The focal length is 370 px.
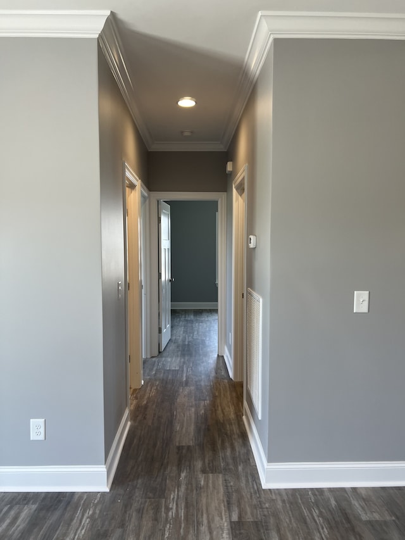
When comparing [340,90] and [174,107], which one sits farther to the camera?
[174,107]

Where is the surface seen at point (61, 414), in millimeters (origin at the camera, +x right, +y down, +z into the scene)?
(-790, 810, 2096)

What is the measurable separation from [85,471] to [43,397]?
485 mm

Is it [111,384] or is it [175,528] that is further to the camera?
[111,384]

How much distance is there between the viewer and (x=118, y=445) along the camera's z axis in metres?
2.49

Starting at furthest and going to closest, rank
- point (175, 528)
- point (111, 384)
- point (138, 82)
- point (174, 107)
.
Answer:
1. point (174, 107)
2. point (138, 82)
3. point (111, 384)
4. point (175, 528)

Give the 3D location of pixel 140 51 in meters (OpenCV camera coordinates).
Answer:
(-0.38, -1.34, 2.29)

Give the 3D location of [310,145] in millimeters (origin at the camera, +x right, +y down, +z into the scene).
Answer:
(595, -684, 2059)

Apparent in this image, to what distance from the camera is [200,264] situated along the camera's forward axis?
7965 mm

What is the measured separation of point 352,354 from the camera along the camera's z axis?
7.06ft

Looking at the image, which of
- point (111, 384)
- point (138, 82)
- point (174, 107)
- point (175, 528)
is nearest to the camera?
point (175, 528)

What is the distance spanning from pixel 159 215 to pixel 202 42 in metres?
2.60

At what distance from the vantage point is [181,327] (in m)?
6.30

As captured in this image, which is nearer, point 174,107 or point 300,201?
point 300,201

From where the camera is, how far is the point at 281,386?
213 cm

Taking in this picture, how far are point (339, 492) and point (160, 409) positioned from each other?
5.17 feet

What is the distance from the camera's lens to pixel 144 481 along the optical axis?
7.30 feet

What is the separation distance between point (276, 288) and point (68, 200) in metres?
1.25

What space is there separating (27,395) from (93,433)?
43 cm

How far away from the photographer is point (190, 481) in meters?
2.23

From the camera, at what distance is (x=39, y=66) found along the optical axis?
1996 mm

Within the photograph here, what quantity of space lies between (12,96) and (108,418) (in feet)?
6.18

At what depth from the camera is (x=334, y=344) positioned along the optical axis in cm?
214
